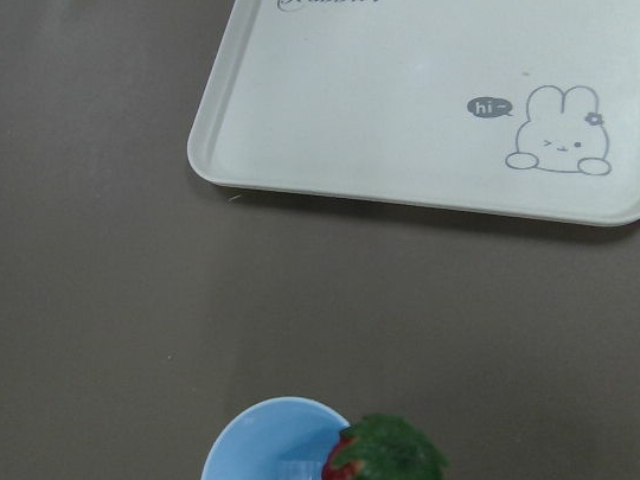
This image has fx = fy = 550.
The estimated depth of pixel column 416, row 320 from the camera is 0.32 m.
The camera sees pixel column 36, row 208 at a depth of 0.42 m.
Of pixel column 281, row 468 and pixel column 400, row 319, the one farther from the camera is pixel column 400, row 319.
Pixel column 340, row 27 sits 0.41 m from the camera.
